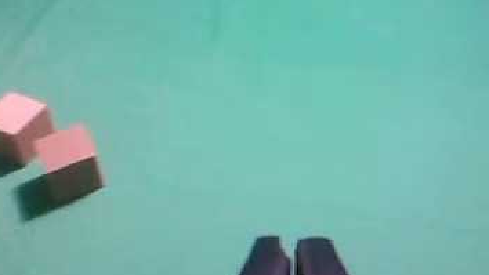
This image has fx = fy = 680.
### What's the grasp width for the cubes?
Approximately 3.1 cm

